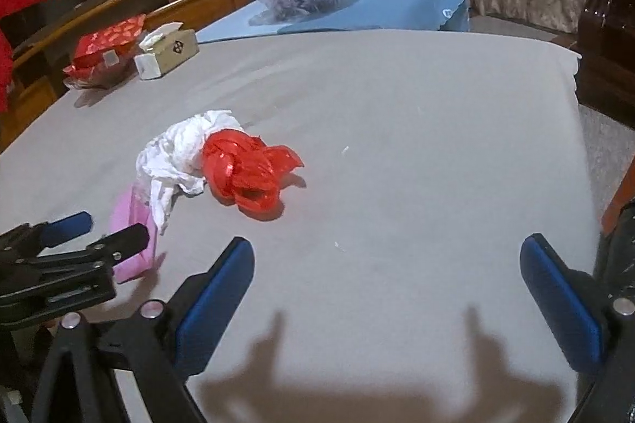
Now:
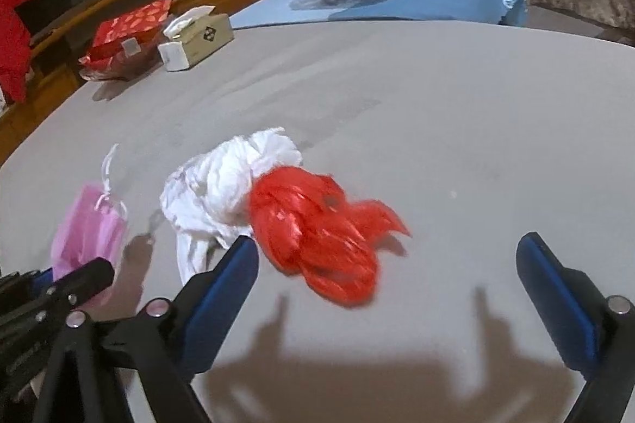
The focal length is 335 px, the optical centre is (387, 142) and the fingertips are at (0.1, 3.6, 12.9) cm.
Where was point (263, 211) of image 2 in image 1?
[211, 157]
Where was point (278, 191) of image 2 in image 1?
[221, 142]
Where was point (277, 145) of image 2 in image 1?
[225, 120]
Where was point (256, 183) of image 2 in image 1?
[207, 140]
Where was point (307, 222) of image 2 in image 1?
[237, 159]
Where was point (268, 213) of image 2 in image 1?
[214, 157]
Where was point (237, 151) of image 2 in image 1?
[196, 122]
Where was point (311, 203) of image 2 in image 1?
[241, 149]
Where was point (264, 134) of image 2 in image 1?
[215, 112]
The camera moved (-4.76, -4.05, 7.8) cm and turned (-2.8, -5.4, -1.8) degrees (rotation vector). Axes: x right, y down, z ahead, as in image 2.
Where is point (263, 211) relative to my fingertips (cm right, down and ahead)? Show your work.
Same point in image 1: (211, 157)
Lens distortion: significant, but it mostly cancels in the depth
With the camera's turn undone = (211, 157) rotated by (2.8, 5.4, 1.8) degrees = (249, 136)
Parallax in y = 136 − 211 = -75 px
Pixels from centre = 136 − 142 = -6 px
Depth = (focal length × move down − pixels from centre × move ahead) / parallax = (335 × (-4.05) − (-6) × 7.8) / (-75) = (-1356.75 − (-46.8)) / (-75) = -1309.95 / (-75) = 17.5 cm
Right of the camera ≈ -6.9 cm
Down from the camera ≈ 3.9 cm
From the fingertips = (right, down, depth) − fingertips = (-6.9, 3.9, 17.5) − (0.1, 3.6, 12.9) = (-7.0, 0.3, 4.6) cm
Between the fingers? no
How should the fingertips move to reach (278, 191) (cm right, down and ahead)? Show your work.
Same point in image 1: (221, 142)
Lens distortion: significant, but it mostly cancels in the depth
With the camera's turn undone = (221, 142) rotated by (2.8, 5.4, 1.8) degrees = (259, 121)
Parallax in y = 121 − 191 = -70 px
Pixels from centre = 121 − 142 = -21 px
Depth = (focal length × move down − pixels from centre × move ahead) / parallax = (335 × (-4.05) − (-21) × 7.8) / (-70) = (-1356.75 − (-163.8)) / (-70) = -1192.95 / (-70) = 17.0 cm
Right of the camera ≈ -5.8 cm
Down from the camera ≈ 2.6 cm
From the fingertips = (right, down, depth) − fingertips = (-5.8, 2.6, 17.0) − (0.1, 3.6, 12.9) = (-5.9, -1.0, 4.1) cm
Between the fingers? no
